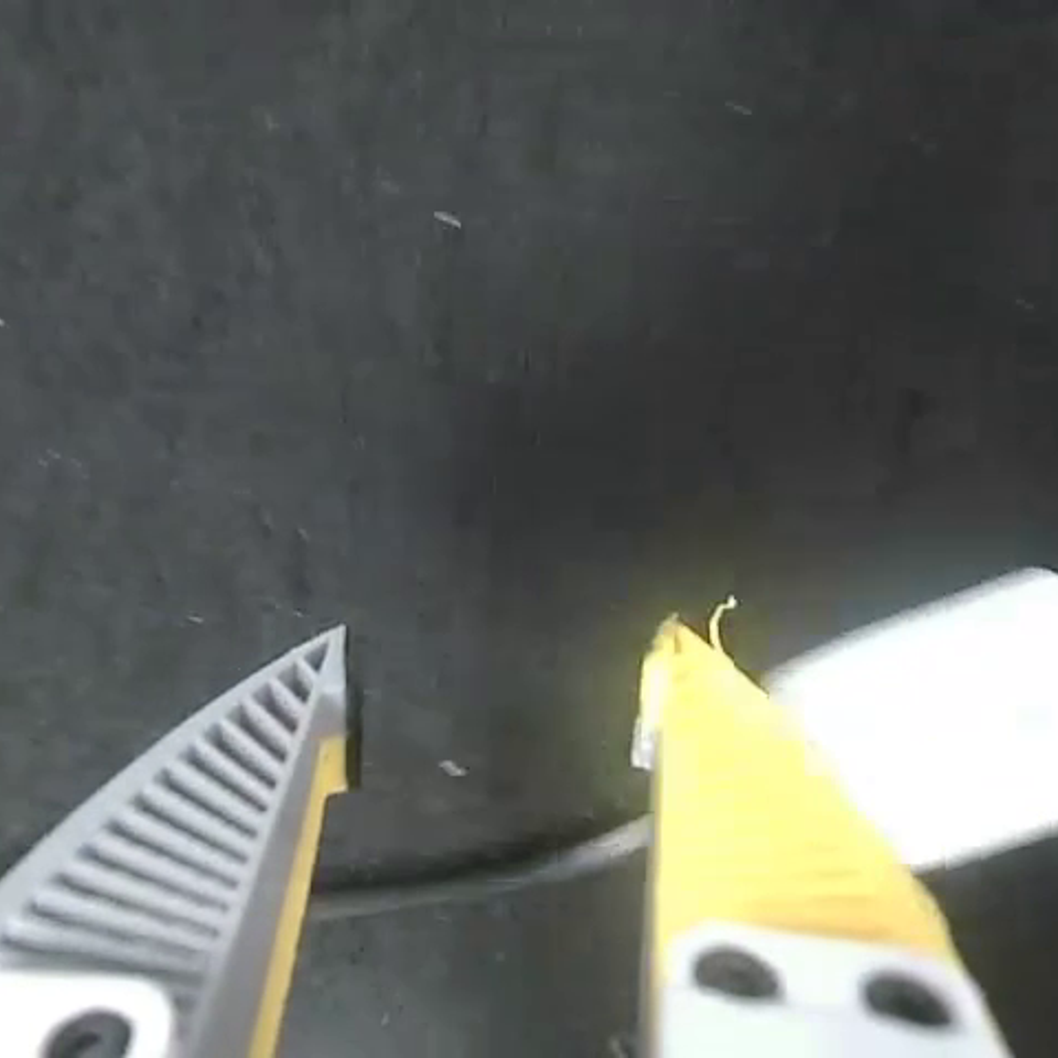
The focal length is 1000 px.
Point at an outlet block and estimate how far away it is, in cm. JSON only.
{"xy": [984, 717], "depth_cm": 15.0}
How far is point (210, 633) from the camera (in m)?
0.16
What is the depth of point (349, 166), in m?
0.15
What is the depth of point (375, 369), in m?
0.15
